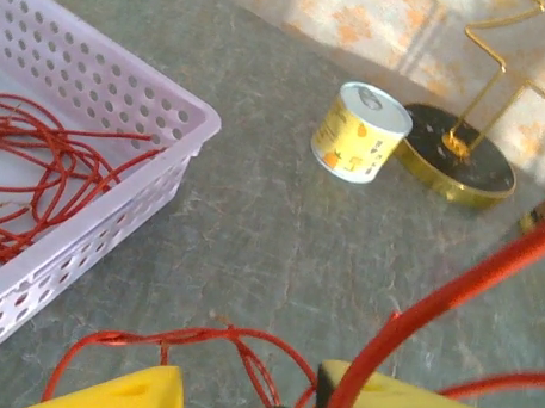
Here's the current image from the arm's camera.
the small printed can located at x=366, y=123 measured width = 67 mm
